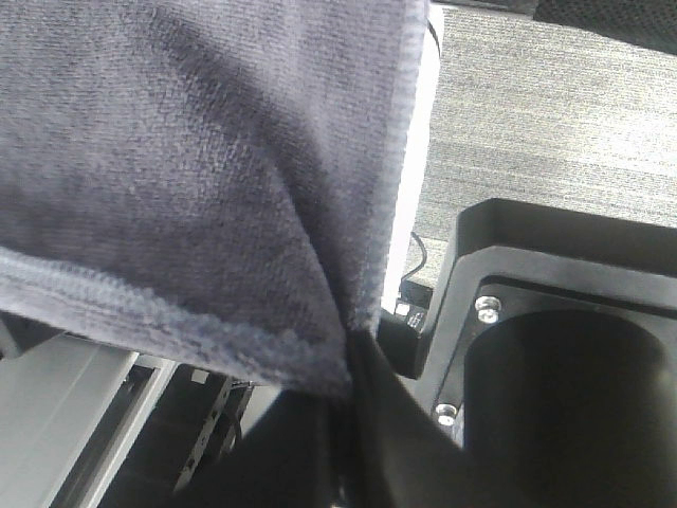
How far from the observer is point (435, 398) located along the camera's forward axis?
195mm

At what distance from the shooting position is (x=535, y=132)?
90.7 cm

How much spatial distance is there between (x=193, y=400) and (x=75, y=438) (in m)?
0.071

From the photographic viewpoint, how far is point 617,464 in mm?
147

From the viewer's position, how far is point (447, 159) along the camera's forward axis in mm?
966

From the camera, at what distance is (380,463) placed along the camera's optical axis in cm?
7.0

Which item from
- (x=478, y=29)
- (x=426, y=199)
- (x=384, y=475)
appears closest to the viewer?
(x=384, y=475)

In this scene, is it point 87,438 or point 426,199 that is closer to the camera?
point 87,438

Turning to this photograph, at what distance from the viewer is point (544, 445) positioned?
150 mm

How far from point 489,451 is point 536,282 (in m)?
0.053

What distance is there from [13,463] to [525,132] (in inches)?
33.23

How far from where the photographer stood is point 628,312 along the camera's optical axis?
171 millimetres

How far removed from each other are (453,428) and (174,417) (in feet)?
0.712

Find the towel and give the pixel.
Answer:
(190, 160)

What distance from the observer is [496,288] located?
0.575ft

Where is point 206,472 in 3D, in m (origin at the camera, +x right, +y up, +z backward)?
(-0.017, -0.030, -0.068)

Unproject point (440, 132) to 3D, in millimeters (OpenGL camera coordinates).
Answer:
(180, 182, -936)

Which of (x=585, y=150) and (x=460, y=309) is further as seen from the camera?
(x=585, y=150)
